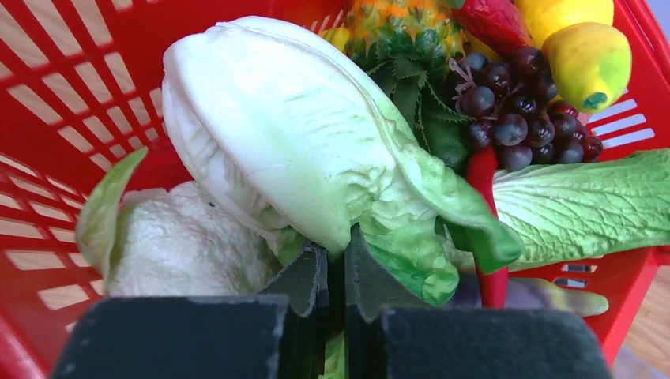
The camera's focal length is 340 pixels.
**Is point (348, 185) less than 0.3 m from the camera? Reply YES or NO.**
YES

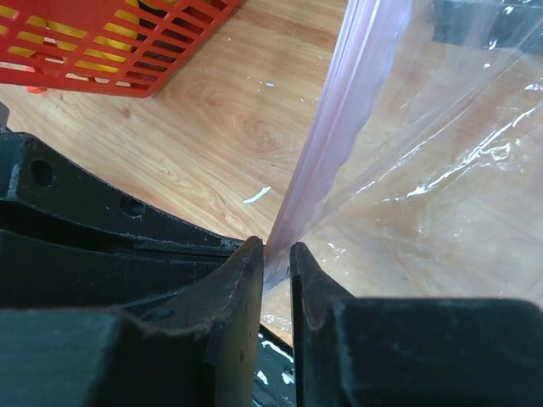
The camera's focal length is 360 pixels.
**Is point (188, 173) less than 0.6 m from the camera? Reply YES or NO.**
YES

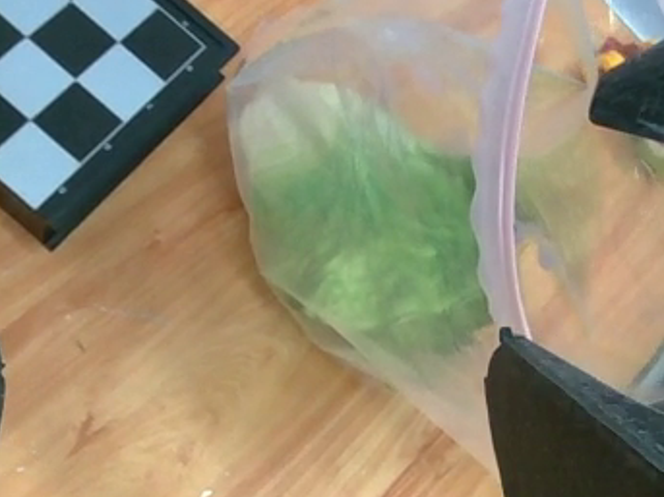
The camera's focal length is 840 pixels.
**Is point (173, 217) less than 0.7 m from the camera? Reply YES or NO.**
YES

